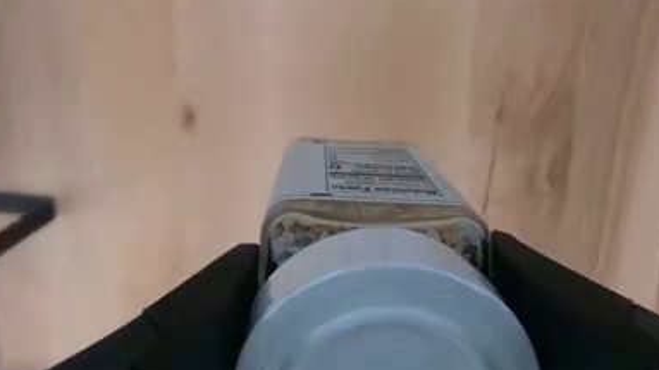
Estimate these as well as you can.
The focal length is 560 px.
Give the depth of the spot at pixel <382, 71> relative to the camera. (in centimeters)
about 24.5 centimeters
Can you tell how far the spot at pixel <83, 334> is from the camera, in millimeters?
about 309 millimeters
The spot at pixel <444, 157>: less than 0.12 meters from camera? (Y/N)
N
